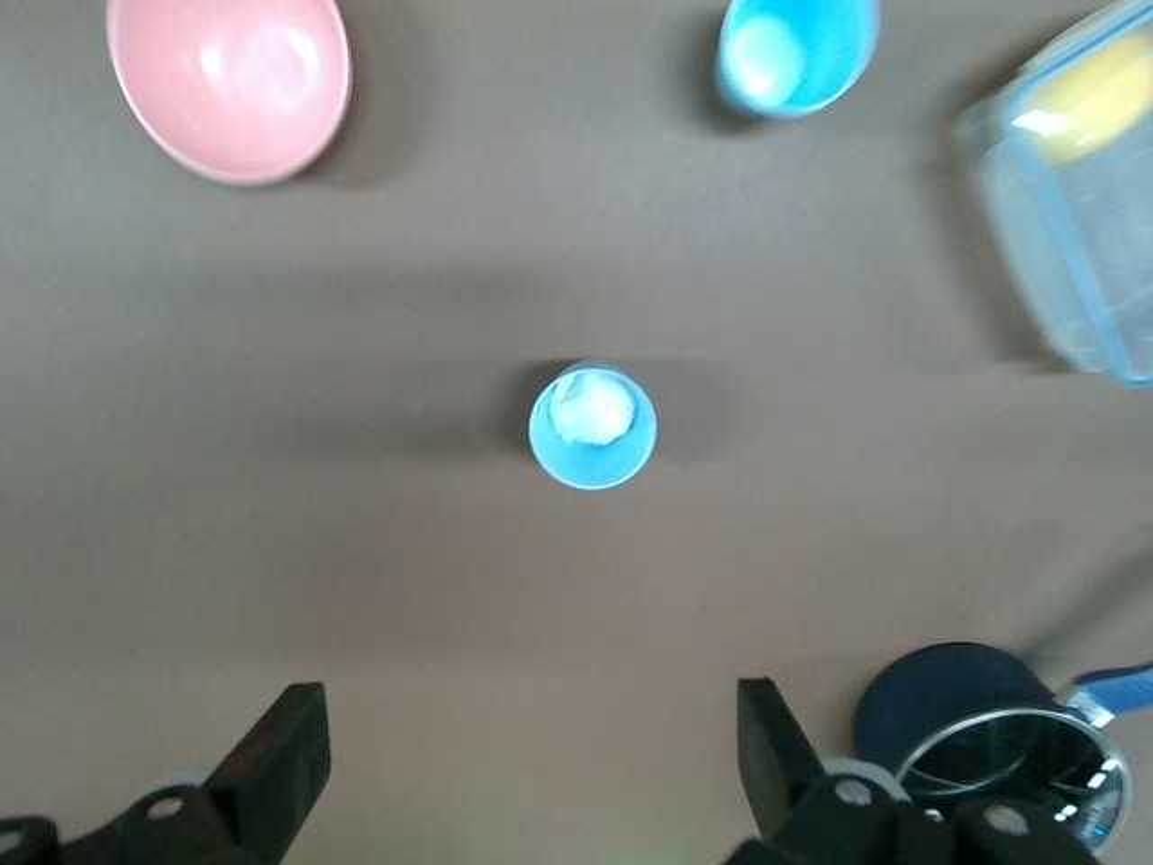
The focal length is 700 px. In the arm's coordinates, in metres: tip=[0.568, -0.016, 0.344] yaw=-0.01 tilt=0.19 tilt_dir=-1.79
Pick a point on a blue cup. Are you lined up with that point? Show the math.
Blue cup: at (595, 418)
Spot straight below the gripper: (579, 383)
Error right in the picture ≈ 0.010 m
Error up in the picture ≈ -0.024 m
Picture right, in the arm's axes = (cos(yaw), sin(yaw)) = (cos(-0.01), sin(-0.01)) = (1.000, -0.010)
Picture up, in the arm's axes = (-sin(yaw), cos(yaw)) = (0.010, 1.000)
Move = error right * picture right + error up * picture up = 0.010 * (1.000, -0.010) + (-0.024) * (0.010, 1.000) = (0.010, -0.024) m
New position = tip + move = (0.568, -0.016) + (0.010, -0.024) = (0.578, -0.040) m
Length of the move = sqrt(0.010^2 + (-0.024)^2) = 0.026 m
Lined up (within 0.02 m)? 0.026 >= 0.02, so no
